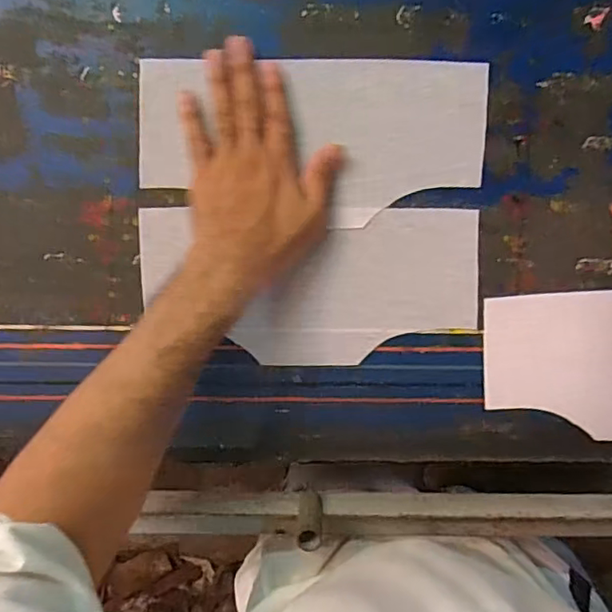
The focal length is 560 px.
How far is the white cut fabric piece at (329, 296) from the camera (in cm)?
48.4
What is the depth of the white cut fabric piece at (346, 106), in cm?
46.4
